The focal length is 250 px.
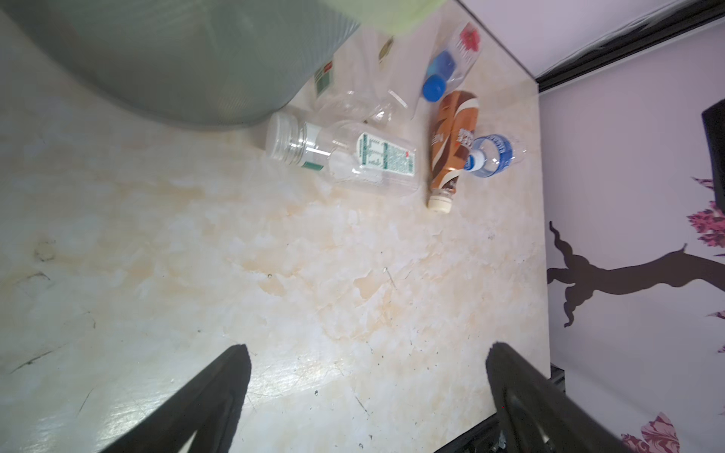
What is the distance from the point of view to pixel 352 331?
0.291 metres

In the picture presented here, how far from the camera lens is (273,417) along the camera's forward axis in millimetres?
235

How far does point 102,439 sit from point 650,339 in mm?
860

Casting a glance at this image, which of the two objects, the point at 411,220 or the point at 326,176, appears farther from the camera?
the point at 411,220

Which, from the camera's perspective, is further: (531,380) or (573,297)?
(573,297)

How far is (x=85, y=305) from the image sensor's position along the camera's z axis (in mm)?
171

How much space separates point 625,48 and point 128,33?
91.4cm

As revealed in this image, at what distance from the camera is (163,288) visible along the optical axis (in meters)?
0.195

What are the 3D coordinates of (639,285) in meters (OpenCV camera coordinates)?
(0.594, 0.144, 0.550)

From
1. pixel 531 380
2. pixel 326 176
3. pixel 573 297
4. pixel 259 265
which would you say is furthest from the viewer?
pixel 573 297

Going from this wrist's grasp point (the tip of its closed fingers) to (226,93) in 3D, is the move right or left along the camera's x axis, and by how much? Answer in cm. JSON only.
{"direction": "left", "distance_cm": 9.1}

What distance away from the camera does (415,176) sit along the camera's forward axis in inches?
11.24

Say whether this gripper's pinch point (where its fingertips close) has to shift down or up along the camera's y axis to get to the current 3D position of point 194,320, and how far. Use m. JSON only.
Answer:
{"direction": "down", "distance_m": 0.029}

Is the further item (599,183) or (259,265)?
(599,183)

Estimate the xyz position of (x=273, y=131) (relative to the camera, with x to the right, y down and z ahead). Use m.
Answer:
(-0.081, -0.069, 0.221)

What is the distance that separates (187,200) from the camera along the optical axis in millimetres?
209

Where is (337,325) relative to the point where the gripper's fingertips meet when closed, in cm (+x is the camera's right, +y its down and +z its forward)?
(-3.1, 6.3, 18.7)

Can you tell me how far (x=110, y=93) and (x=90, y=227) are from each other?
0.089 m

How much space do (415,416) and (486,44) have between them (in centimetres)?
65.1

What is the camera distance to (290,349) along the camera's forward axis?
249mm

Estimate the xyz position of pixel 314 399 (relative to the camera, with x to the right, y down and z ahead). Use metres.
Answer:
(-0.053, 0.176, 0.259)

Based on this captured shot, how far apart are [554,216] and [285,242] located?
73.6 cm

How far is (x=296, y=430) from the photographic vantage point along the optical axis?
247 mm

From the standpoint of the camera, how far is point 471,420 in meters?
0.409

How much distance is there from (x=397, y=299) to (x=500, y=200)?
0.326 meters

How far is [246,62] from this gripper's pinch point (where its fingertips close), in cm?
15.0

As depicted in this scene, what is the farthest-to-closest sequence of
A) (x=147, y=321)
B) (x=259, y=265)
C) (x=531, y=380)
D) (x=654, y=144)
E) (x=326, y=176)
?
(x=654, y=144) → (x=326, y=176) → (x=259, y=265) → (x=147, y=321) → (x=531, y=380)
